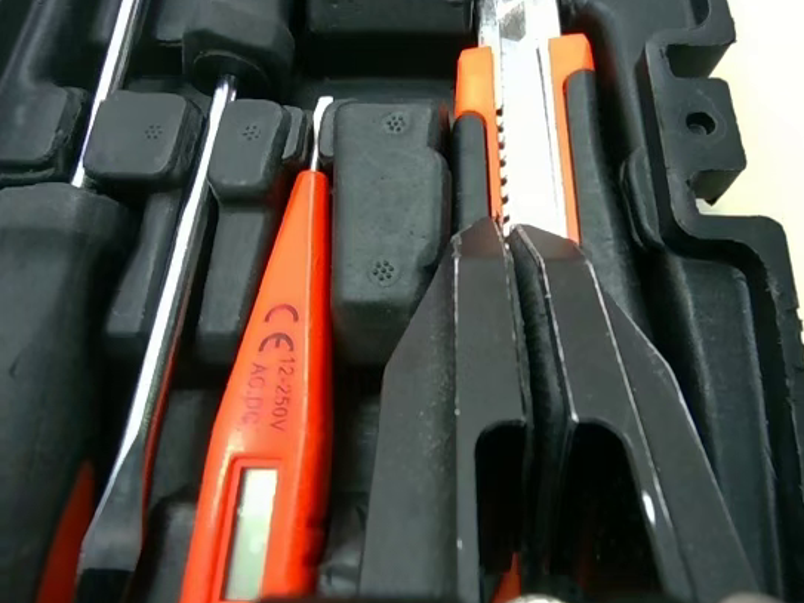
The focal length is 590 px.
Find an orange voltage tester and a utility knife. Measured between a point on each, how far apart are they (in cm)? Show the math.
Orange voltage tester: pixel (267, 400), depth ~ 9.0 cm
Utility knife: pixel (524, 89), depth ~ 12.0 cm
Gap across the image ~ 7.1 cm
Depth gap = 12.0 - 9.0 = 3.0 cm
Total distance = sqrt(gap across the image**2 + depth gap**2) = sqrt(7.1**2 + 3.0**2) = 7.7 cm
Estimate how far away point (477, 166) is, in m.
0.11
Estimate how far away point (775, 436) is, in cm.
8.6
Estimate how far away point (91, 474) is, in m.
0.09
